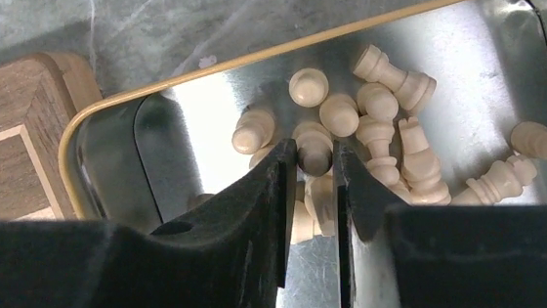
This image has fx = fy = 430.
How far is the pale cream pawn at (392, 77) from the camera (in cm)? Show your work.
Actual size: about 3.2 cm
Opposite edges: (360, 56), (428, 101)
Apparent size = sqrt((428 - 360)^2 + (101 - 56)^2) = 82 px
Distance = focal length * actual size / apparent size = 430 * 3.2 / 82 = 16.8 cm
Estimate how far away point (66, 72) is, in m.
0.163
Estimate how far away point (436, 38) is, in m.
0.181
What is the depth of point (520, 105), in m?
0.185
